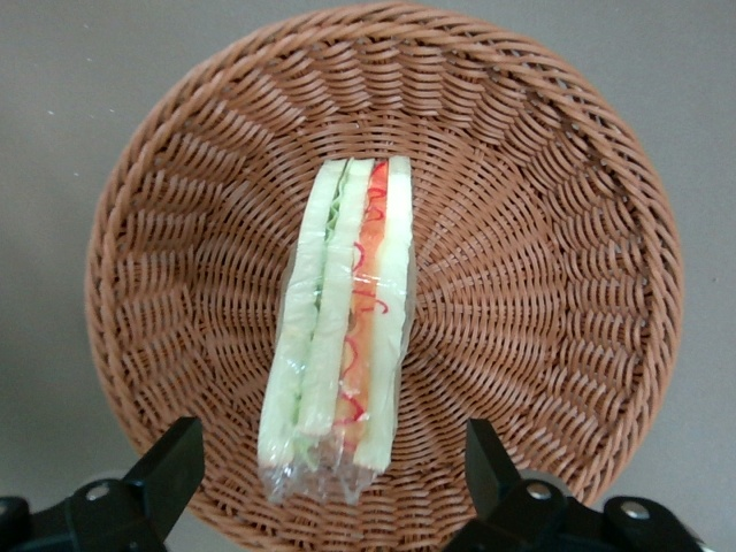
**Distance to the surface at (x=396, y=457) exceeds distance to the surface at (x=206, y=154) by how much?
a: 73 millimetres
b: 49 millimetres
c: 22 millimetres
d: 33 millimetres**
b: 49 millimetres

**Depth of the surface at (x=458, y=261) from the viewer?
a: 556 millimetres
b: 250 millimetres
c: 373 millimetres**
b: 250 millimetres

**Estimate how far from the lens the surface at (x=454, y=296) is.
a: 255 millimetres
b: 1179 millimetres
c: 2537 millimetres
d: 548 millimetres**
a: 255 millimetres

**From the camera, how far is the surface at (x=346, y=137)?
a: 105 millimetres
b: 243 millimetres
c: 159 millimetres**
b: 243 millimetres

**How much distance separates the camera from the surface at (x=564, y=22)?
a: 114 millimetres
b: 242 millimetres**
b: 242 millimetres

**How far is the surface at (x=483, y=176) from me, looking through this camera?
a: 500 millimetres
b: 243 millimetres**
b: 243 millimetres

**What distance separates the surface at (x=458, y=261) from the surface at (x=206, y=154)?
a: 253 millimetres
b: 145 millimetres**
b: 145 millimetres

